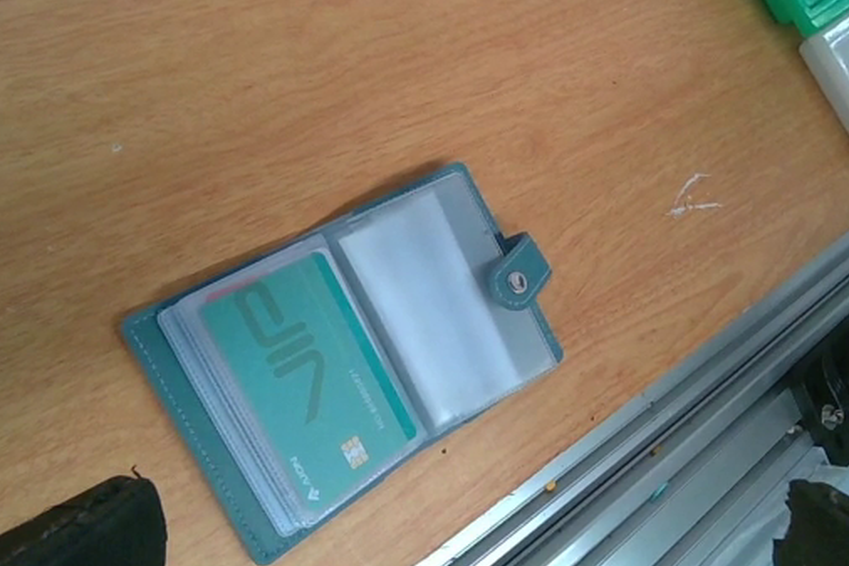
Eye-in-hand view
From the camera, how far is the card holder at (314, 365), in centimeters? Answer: about 25.1 centimeters
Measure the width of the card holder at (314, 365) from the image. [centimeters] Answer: about 9.8 centimeters
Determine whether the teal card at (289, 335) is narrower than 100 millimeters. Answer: yes
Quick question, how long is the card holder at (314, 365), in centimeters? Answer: about 15.9 centimeters
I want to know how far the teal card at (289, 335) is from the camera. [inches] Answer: about 9.8 inches
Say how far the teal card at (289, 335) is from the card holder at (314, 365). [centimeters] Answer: about 1.5 centimeters
